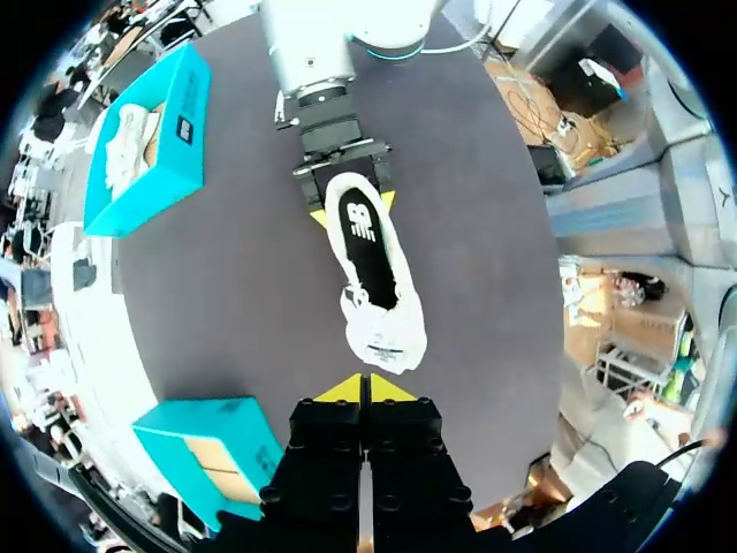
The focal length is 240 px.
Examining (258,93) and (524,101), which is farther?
(524,101)

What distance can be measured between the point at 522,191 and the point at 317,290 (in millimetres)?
418

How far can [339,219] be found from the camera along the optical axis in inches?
12.79

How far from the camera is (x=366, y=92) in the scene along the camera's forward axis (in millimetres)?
360

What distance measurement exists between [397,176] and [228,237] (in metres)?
0.307

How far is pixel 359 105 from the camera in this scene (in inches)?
14.24

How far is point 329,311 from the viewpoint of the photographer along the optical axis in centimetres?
38.2

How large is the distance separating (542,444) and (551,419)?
86 millimetres

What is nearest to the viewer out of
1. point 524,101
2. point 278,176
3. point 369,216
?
point 369,216

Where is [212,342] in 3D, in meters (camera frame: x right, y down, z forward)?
(-0.289, 0.114, 0.382)

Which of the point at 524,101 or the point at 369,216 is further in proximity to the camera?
the point at 524,101

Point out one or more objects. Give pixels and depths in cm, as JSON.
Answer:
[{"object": "dark insole", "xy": [371, 247], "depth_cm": 33.7}]

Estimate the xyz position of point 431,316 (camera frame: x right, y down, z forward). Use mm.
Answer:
(105, 56, 385)

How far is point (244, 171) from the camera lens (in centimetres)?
36.6

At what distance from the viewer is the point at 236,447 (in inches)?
10.80

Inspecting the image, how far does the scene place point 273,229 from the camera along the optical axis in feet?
1.225

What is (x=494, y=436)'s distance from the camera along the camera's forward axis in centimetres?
40.2

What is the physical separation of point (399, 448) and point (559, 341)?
52.3 centimetres
